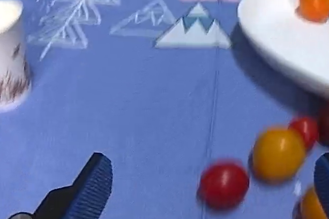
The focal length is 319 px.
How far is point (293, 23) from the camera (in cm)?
38.1
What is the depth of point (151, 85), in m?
0.292
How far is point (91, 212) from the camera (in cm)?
9.0
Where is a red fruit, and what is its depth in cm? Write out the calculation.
Location: (223, 184)
Edge pixels: (204, 204), (242, 166)
Span in pixels = √((242 − 204)² + (204 − 166)²) = 54 px
Real span ≈ 3.4 cm
Depth = focal length × real span / span in pixels = 319 × 3.4 / 54 = 20.1 cm
